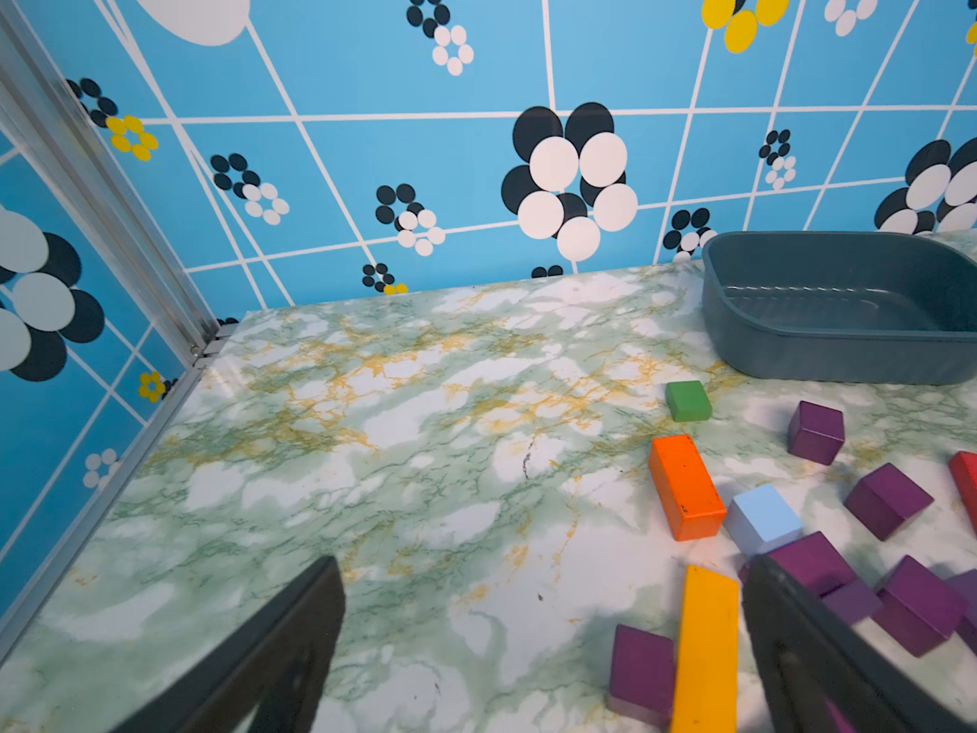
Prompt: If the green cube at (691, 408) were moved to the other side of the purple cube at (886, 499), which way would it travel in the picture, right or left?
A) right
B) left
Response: A) right

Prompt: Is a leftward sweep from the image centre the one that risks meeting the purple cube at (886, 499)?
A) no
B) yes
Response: A) no

